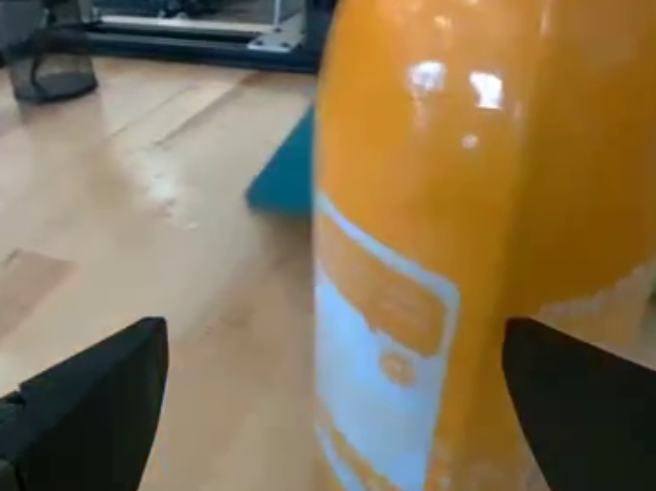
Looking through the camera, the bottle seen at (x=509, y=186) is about 10.2 cm away.
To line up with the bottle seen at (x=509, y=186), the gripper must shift right.
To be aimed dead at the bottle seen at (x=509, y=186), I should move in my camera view up.
